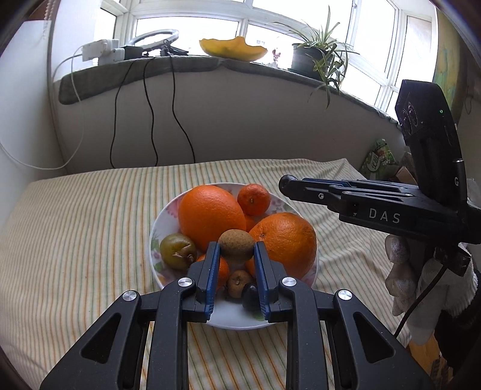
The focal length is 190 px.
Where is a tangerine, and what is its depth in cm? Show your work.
Location: (254, 199)
Endpoints: (238, 193), (268, 208)
Apparent size = √((268 − 238)² + (208 − 193)²) = 34 px
Actual size ≈ 3.9 cm
Distance = focal length × actual size / apparent size = 190 × 3.9 / 34 = 21.8 cm
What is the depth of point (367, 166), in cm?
71.2
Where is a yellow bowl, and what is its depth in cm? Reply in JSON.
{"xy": [233, 48], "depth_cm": 32.8}
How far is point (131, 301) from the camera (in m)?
0.061
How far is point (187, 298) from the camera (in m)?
0.072
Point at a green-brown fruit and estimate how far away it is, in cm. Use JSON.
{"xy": [177, 249], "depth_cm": 14.6}
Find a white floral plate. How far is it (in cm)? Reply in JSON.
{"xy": [156, 222], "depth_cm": 18.0}
